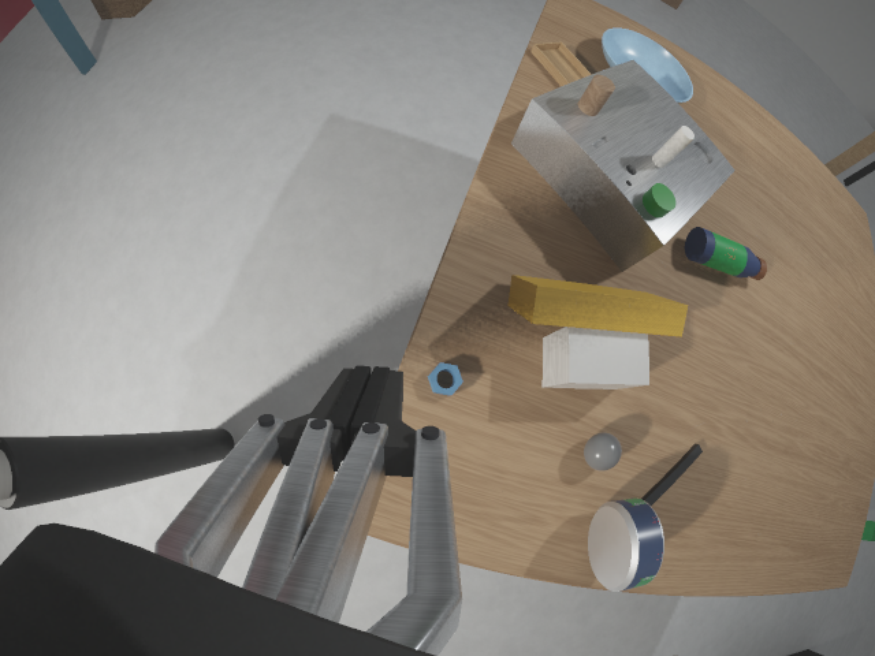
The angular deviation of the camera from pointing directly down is 14 degrees.
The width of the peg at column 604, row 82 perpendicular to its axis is 23mm.
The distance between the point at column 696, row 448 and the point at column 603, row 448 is 144mm.
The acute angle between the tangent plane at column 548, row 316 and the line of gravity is 64 degrees.
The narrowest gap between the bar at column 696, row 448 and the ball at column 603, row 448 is 64mm.
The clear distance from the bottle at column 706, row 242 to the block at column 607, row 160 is 19mm.
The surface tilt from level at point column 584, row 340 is 0 degrees.
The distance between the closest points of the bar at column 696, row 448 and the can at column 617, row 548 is 22mm.
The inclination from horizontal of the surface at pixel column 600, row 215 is 90 degrees.
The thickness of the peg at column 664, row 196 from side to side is 29mm.
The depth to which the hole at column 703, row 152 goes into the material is 6mm.
